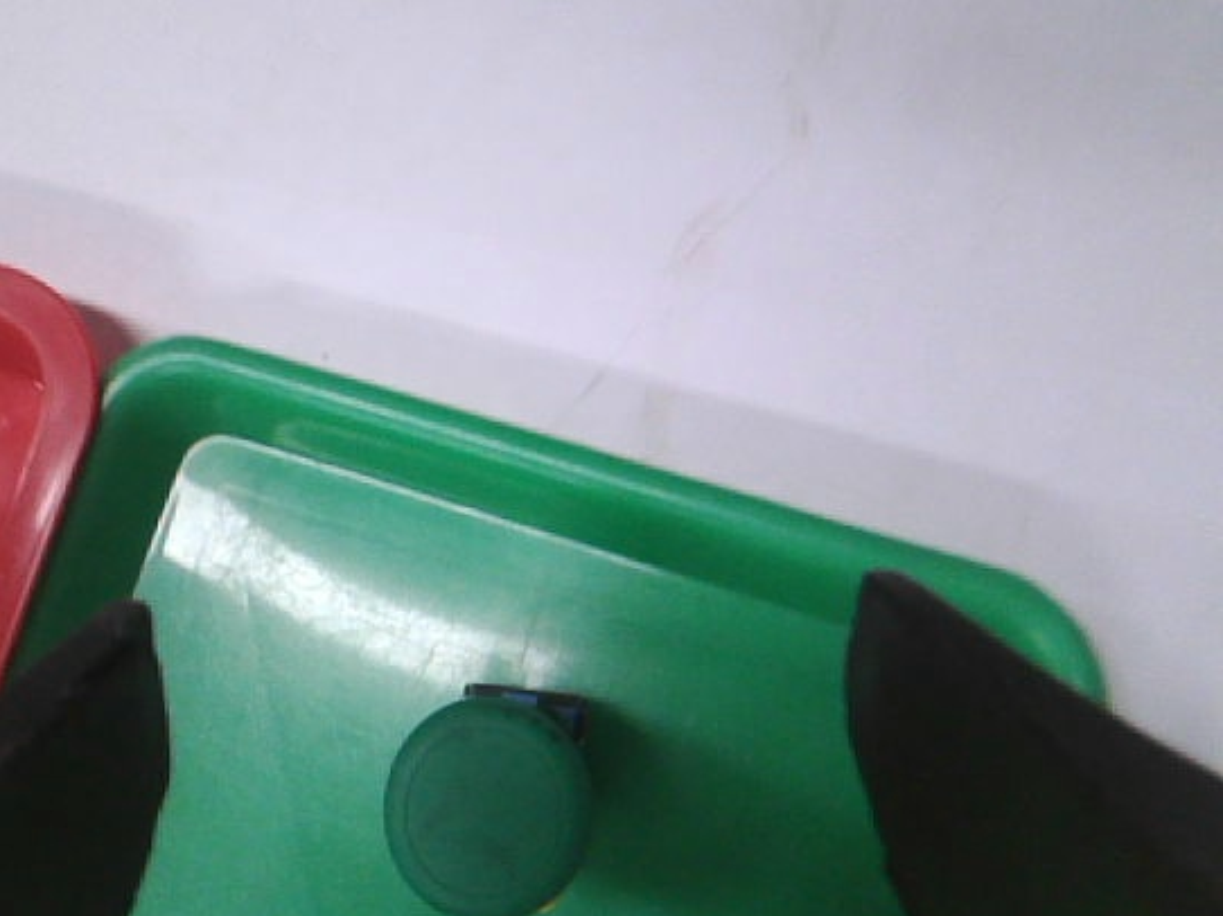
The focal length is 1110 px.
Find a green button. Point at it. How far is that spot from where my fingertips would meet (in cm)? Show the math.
Where the fingertips would meet: pixel (522, 673), depth ≈ 11.7 cm
Green button: pixel (488, 790), depth ≈ 20.0 cm
Forward = object depth - fingertip depth = 20.0 - 11.7 = 8.3 cm
Right of the fingertips ≈ -0.4 cm
Down from the fingertips ≈ 4.4 cm
Distance = √(forward² + right² + down²) = √(8.3² + (-0.4)² + 4.4²) = 9.4 cm
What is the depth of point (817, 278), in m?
0.292
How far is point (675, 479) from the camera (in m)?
0.259
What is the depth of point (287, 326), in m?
0.306
